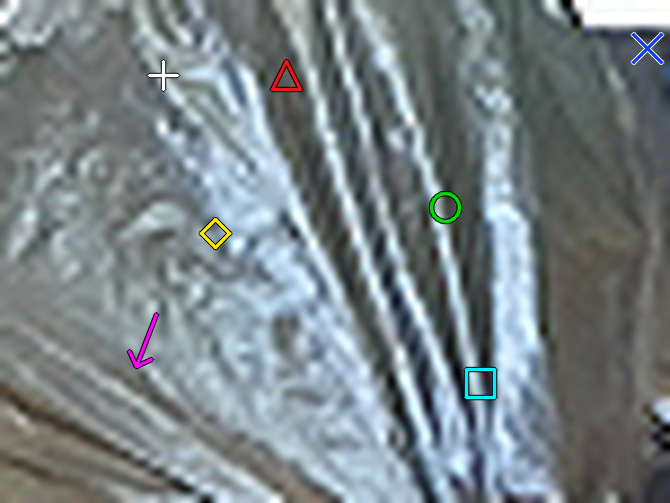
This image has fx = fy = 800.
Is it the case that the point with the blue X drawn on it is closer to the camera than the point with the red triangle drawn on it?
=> no
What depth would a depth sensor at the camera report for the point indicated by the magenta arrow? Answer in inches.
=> 5.6 inches
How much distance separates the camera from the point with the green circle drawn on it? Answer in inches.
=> 5.6 inches
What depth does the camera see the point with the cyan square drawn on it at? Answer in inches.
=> 5.0 inches
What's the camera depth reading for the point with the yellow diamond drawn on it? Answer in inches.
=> 5.5 inches
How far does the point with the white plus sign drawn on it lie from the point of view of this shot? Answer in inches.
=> 6.1 inches
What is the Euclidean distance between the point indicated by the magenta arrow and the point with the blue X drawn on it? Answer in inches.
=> 21.9 inches
